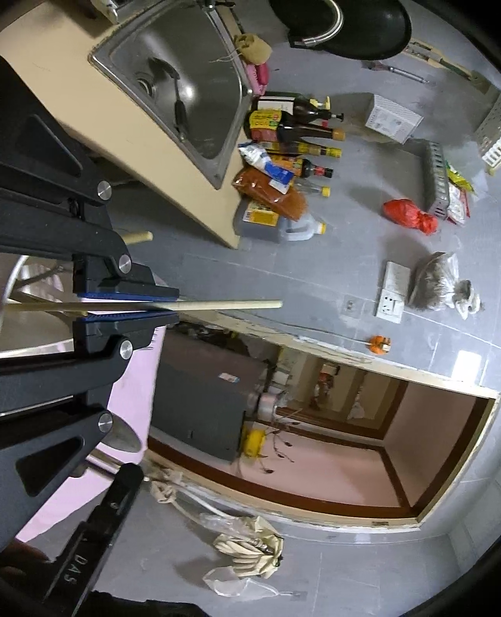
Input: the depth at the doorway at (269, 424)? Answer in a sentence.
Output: The doorway at (269, 424) sits about 144.2 centimeters away.
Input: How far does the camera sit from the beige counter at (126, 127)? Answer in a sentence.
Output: The beige counter at (126, 127) sits about 22.1 centimeters away.
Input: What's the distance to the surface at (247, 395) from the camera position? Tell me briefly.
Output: Somewhere near 108.8 centimeters.
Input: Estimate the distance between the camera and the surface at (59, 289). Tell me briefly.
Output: 14.0 centimeters or so.
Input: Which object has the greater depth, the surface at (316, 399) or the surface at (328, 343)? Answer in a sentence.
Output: It would be the surface at (316, 399).
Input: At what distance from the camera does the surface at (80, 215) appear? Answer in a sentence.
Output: It's about 6.2 centimeters away.
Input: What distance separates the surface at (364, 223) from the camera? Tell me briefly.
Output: Estimated at 61.4 centimeters.
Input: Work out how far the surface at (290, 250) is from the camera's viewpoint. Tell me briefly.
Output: About 68.7 centimeters.
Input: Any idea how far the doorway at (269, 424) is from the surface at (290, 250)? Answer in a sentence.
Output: I'd say 123.3 centimeters.
